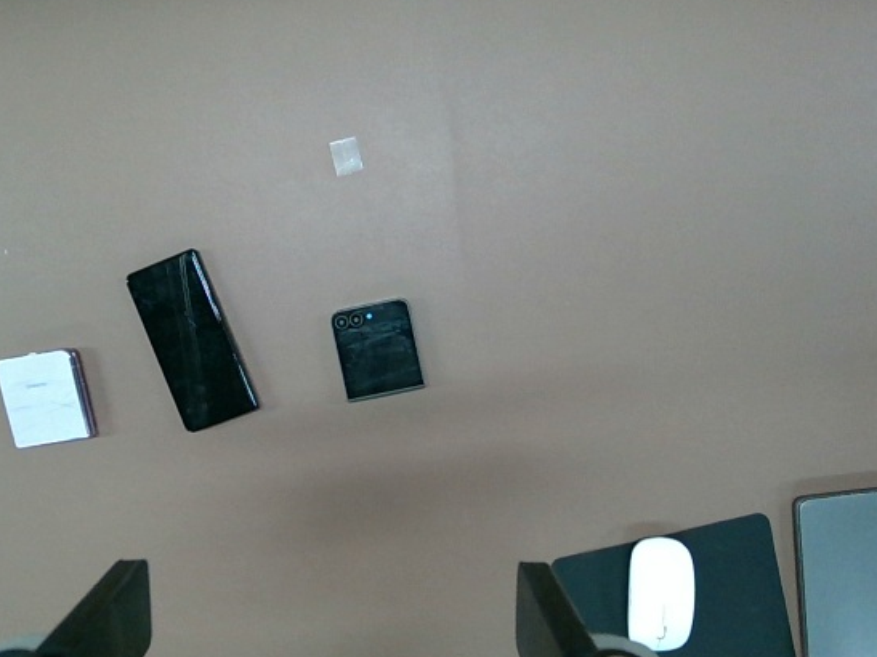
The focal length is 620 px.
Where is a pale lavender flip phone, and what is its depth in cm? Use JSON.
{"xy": [44, 399], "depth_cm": 57.7}
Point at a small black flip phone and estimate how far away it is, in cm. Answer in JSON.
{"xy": [377, 351], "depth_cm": 56.7}
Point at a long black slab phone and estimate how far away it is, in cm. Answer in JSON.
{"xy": [193, 340], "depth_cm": 57.2}
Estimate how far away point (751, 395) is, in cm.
55.8
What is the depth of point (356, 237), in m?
0.56
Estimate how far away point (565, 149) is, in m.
0.54
